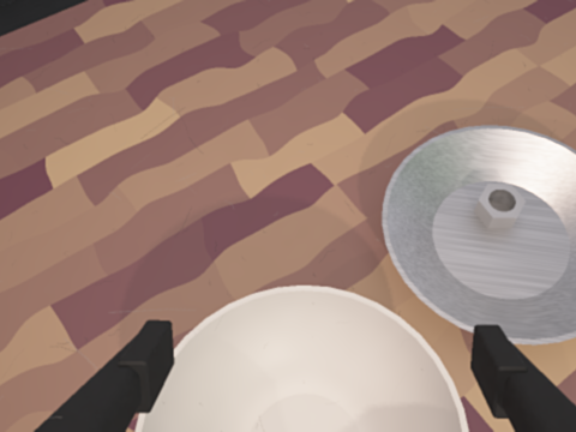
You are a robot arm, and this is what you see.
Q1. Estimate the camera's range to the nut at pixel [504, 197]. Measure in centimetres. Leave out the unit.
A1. 35.6

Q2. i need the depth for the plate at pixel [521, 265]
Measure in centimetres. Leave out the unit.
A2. 33.7

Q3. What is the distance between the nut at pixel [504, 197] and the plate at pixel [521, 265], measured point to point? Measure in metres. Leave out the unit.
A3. 0.047

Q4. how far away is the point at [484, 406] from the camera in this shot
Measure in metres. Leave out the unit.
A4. 0.301

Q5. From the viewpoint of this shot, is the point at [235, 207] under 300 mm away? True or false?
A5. false

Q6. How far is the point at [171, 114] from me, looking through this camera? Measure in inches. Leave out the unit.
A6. 16.7

